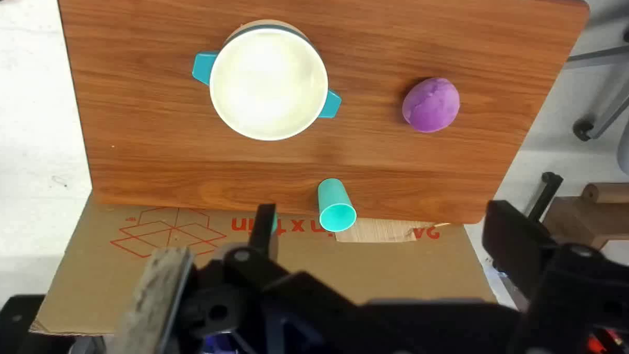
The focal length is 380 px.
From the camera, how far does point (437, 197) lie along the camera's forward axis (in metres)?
0.591

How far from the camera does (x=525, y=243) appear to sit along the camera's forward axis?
126 mm

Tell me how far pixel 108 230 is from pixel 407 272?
437 millimetres

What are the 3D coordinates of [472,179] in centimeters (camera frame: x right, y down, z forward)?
(23.9, 0.4, 57.8)

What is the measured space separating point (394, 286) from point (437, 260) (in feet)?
0.290

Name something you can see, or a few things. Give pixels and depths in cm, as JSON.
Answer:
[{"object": "pot", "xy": [269, 84], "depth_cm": 43.6}]

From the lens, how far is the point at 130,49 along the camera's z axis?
429 millimetres

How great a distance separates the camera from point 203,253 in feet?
1.784

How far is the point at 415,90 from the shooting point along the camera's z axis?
46.9 centimetres

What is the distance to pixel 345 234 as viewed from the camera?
0.595m

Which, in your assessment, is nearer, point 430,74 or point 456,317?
point 456,317

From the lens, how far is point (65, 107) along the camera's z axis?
44.90 inches

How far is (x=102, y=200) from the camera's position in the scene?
0.545m

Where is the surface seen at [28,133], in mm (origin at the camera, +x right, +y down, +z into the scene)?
(-871, -133, 1171)

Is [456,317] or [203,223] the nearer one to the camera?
[456,317]

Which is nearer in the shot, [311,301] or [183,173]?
[311,301]

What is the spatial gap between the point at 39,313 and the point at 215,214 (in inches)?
9.45

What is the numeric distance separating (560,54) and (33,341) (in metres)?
1.605
